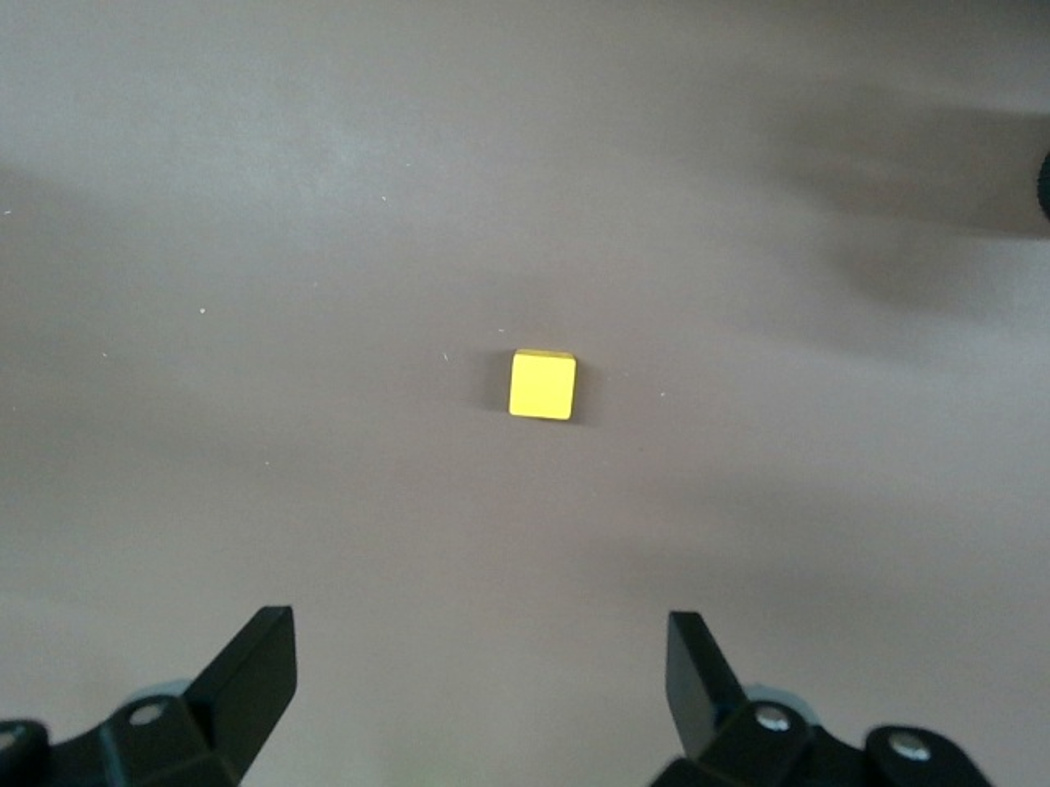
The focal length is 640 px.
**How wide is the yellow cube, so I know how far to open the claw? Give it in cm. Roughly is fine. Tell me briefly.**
About 5 cm, judging by the image.

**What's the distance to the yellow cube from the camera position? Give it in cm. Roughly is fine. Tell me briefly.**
Roughly 51 cm.

